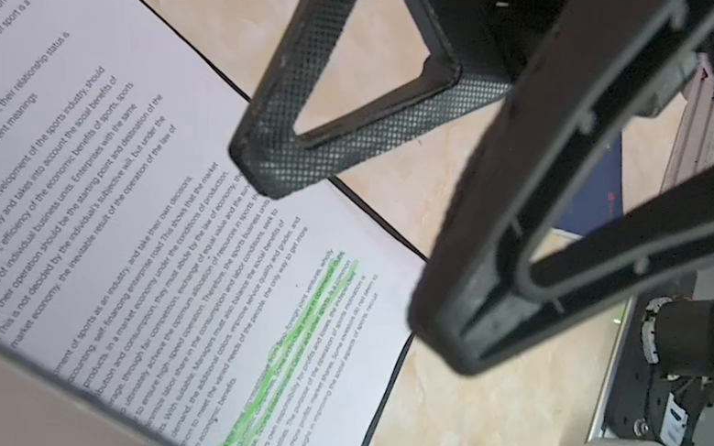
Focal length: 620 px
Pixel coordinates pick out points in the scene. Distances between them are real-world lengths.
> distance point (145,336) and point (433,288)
They're about 25.4 cm apart.
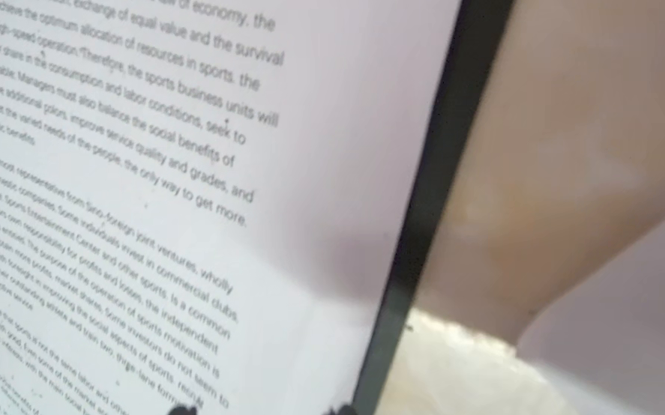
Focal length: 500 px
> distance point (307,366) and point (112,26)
They're about 9.4 cm apart.
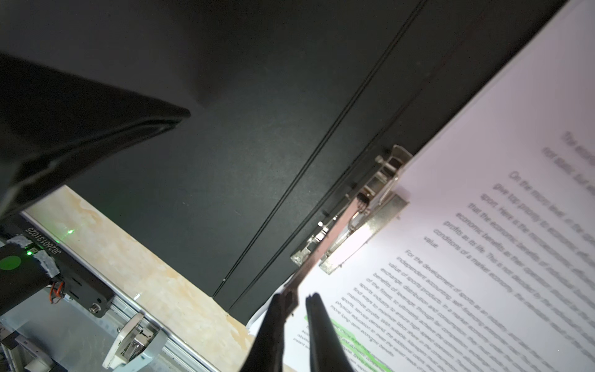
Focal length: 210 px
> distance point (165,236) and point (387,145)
They're about 19.1 cm apart.
